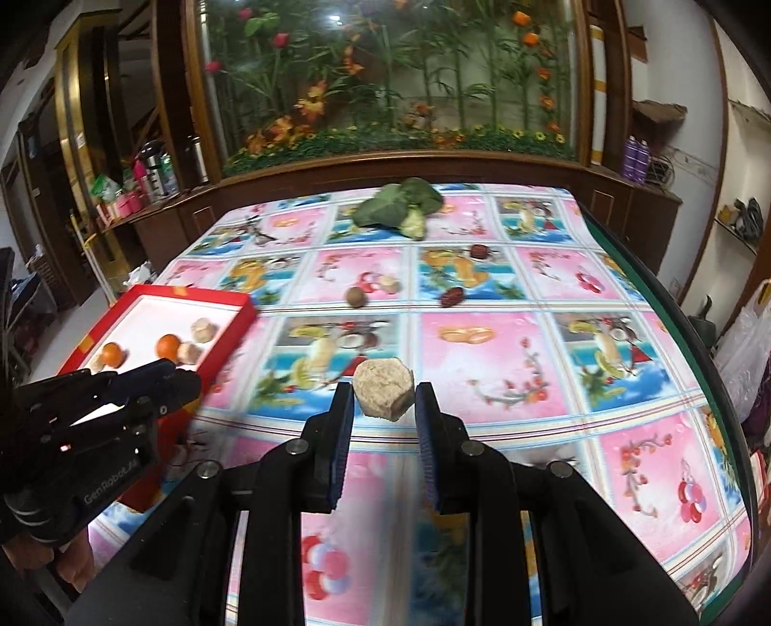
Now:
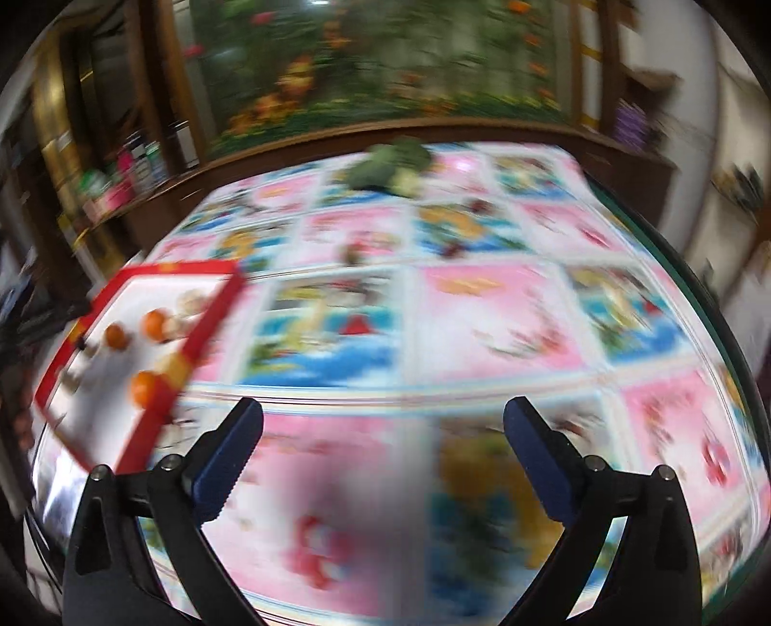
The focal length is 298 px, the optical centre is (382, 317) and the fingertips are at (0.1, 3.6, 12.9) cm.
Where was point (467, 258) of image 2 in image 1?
[465, 305]
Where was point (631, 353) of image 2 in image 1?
[615, 401]
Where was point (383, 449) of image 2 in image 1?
[380, 482]
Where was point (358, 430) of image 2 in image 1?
[359, 464]
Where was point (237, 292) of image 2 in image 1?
[246, 323]
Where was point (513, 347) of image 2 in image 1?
[502, 395]
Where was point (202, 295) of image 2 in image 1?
[213, 324]
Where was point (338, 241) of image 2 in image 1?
[345, 281]
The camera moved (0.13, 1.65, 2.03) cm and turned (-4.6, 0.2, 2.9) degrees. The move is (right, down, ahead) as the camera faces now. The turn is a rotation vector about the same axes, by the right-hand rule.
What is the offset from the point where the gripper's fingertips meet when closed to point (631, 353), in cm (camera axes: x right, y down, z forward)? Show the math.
Same point in image 1: (615, 401)
Lens distortion: too large to triangulate
Depth by eye: about 17.2 cm
Right of the camera: about 19.8 cm
Down from the camera: about 2.8 cm
From the fingertips = (right, down, depth) - fingertips = (19.8, 2.8, 17.2) - (0.1, 3.6, 12.9) = (19.7, -0.8, 4.3) cm
Between the fingers? no
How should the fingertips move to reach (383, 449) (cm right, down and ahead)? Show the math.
Same point in image 1: (380, 482)
Lens distortion: too large to triangulate
Depth by eye: about 15.9 cm
Right of the camera: about 0.1 cm
Down from the camera: about 7.6 cm
From the fingertips = (right, down, depth) - fingertips = (0.1, 7.6, 15.9) - (0.1, 3.6, 12.9) = (0.0, 4.0, 3.0) cm
Between the fingers? no
